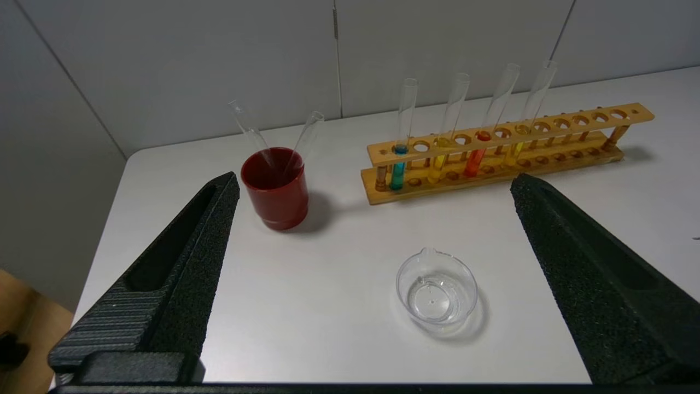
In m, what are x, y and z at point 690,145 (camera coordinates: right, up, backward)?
(0.559, 0.080, -0.568)

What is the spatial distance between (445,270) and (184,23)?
19.35 inches

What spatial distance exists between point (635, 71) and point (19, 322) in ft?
6.15

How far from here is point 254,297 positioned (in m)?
0.42

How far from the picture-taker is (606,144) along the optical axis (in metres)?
0.55

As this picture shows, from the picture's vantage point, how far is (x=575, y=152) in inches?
21.66

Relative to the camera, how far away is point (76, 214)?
749 mm

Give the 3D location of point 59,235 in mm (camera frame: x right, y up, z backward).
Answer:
(-652, -92, -792)

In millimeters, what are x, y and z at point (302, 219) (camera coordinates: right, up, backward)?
(-62, -35, -496)

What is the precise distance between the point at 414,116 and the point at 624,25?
41.4 centimetres

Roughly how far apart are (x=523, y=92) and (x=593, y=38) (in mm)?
146

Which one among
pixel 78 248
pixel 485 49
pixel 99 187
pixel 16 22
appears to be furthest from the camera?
pixel 78 248

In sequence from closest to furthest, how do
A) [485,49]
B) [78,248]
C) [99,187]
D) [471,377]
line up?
[471,377] < [485,49] < [99,187] < [78,248]

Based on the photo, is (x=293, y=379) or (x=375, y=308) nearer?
(x=293, y=379)

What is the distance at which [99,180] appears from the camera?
0.69 meters

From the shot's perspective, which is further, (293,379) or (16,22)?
(16,22)

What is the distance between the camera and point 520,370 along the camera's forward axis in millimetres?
361

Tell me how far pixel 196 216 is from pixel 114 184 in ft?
2.42

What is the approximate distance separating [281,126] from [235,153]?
10.8cm

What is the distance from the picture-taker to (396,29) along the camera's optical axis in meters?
0.56

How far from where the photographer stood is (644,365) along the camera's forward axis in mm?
67

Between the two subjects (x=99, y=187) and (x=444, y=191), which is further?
(x=99, y=187)

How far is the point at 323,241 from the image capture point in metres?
0.47
